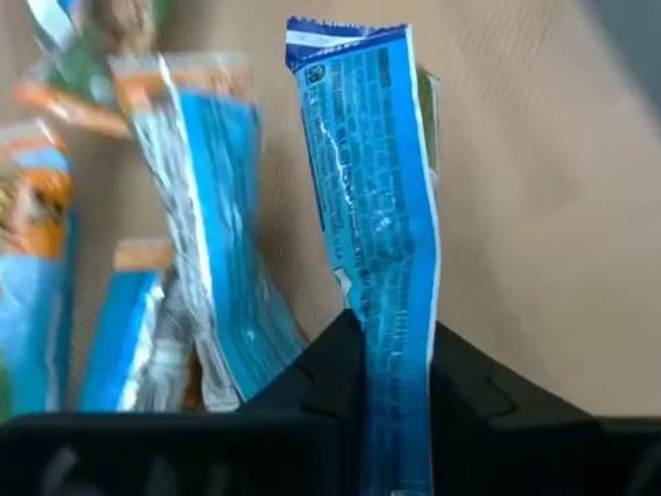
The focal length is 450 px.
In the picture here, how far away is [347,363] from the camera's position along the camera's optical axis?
75 millimetres

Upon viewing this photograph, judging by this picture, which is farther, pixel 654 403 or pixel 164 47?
pixel 164 47

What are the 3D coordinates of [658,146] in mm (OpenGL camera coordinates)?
(96, 29, -126)

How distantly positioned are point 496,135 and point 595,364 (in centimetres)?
7.2

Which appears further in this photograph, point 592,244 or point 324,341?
point 592,244

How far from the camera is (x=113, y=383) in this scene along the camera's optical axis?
11.7cm

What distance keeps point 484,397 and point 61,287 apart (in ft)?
0.406

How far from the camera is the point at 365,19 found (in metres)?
0.156

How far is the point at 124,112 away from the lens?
0.383ft

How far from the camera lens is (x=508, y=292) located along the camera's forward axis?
12.4cm

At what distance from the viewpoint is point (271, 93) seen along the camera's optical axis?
155 mm

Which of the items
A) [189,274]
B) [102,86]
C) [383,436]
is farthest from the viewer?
[102,86]

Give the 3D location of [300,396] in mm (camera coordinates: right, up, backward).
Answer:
(-4, -21, -64)

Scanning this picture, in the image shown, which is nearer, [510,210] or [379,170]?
[379,170]

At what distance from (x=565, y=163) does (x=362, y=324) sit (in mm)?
87

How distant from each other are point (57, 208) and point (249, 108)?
66 mm

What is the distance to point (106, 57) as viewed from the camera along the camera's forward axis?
153 millimetres

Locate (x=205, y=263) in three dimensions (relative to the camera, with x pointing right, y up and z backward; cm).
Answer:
(-2.9, -0.4, -10.5)

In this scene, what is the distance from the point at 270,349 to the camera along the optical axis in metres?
0.111

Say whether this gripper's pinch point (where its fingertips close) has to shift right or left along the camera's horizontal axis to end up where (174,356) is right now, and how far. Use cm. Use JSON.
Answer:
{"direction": "left", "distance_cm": 5.5}

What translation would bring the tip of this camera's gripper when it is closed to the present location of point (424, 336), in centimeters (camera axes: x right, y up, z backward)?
(0.3, 0.4, 3.0)

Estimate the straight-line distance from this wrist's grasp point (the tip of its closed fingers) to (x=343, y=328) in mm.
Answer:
23

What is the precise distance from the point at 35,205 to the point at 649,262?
17.5 cm

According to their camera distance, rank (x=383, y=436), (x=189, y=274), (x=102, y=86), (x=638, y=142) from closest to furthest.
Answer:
1. (x=383, y=436)
2. (x=189, y=274)
3. (x=638, y=142)
4. (x=102, y=86)

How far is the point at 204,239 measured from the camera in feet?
0.350

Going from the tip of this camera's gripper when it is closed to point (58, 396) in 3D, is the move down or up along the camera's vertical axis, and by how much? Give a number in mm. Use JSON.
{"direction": "down", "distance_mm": 22}

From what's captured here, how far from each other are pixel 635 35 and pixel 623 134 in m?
0.035
